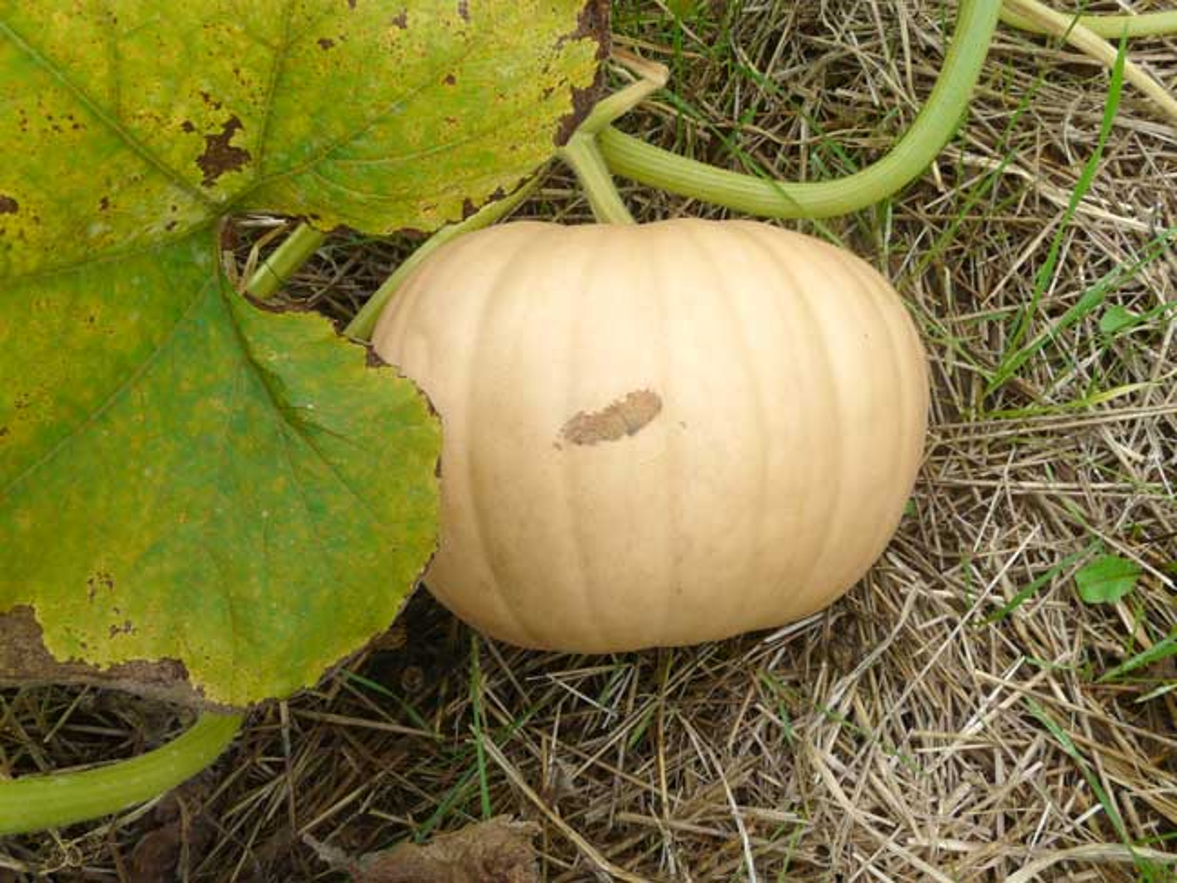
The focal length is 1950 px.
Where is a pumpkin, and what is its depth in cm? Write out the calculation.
Location: (656, 427)
Edge pixels: (444, 422), (923, 427)
Size in pixels = √((923 − 444)² + (427 − 422)²) = 479 px
True size ≈ 24.5 cm
Depth = focal length × true size / size in pixels = 1950 × 24.5 / 479 = 99.7 cm
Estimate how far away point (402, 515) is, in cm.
92.0
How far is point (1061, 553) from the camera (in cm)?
117.6
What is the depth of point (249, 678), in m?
0.94
